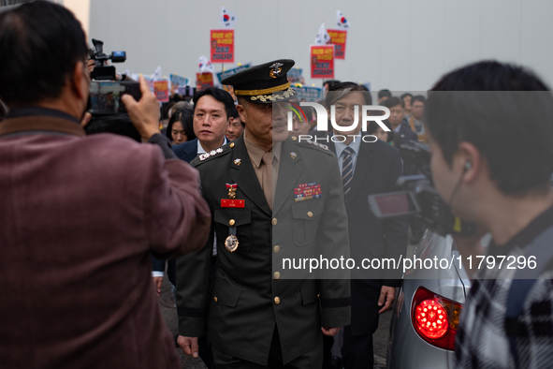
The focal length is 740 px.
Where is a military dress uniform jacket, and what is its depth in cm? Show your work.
Pixel: (255, 256)
Endpoints: (244, 359), (291, 140)
Size in pixels = √((291 - 244)² + (359 - 140)²) = 224 px
Actual size ≈ 78.5 cm
Distance = focal length × actual size / size in pixels = 740 × 78.5 / 224 = 259.3 cm
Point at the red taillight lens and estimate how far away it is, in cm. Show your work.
Pixel: (435, 317)
Endpoints: (418, 287), (452, 350)
Size in pixels = √((452 - 418)² + (350 - 287)²) = 72 px
Actual size ≈ 22.5 cm
Distance = focal length × actual size / size in pixels = 740 × 22.5 / 72 = 231.2 cm
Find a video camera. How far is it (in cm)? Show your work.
Pixel: (419, 197)
Endpoints: (400, 148), (461, 235)
Size in pixels = √((461 - 400)² + (235 - 148)²) = 106 px
Actual size ≈ 25.9 cm
Distance = focal length × actual size / size in pixels = 740 × 25.9 / 106 = 180.8 cm
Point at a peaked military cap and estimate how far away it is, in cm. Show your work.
Pixel: (263, 82)
Endpoints: (222, 83), (287, 80)
Size in pixels = √((287 - 222)² + (83 - 80)²) = 65 px
Actual size ≈ 24.1 cm
Distance = focal length × actual size / size in pixels = 740 × 24.1 / 65 = 274.4 cm
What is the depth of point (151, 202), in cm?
172.8
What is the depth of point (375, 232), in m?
3.062
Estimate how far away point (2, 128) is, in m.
1.732
